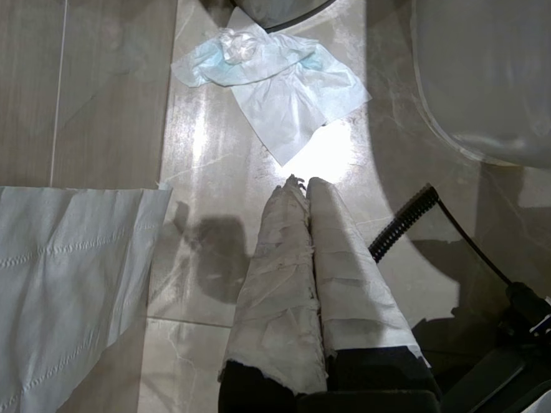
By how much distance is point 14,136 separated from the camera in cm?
26.9

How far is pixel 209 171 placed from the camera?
0.586 m

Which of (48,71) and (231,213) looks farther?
(231,213)

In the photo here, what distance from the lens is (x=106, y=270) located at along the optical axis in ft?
0.653

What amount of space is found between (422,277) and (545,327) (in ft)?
0.585

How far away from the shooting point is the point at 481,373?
403 millimetres

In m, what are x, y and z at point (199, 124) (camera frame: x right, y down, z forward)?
(-0.111, -0.118, 0.584)

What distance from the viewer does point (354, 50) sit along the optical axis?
1.930 ft

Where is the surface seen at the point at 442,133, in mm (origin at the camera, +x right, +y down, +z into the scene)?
(243, -106, 591)

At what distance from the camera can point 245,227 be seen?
1.931 ft

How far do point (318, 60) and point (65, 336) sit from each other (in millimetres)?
512

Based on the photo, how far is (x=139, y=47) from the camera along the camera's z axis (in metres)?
0.461

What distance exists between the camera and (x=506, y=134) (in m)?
0.451

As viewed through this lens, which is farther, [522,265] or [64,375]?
[522,265]

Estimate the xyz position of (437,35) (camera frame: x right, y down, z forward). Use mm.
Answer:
(208, -219, 522)

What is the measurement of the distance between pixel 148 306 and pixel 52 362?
443mm

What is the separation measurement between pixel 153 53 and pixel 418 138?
383mm

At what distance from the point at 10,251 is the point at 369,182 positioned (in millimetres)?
519

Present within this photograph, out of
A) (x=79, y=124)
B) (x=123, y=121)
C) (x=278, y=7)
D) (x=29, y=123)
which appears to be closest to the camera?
(x=29, y=123)

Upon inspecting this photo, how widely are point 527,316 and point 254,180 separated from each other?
0.377 m

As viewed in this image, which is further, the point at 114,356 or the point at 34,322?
the point at 114,356

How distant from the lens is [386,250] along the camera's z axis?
0.585 meters

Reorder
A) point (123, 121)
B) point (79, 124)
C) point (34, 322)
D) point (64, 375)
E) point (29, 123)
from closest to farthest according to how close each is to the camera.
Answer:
point (34, 322), point (64, 375), point (29, 123), point (79, 124), point (123, 121)
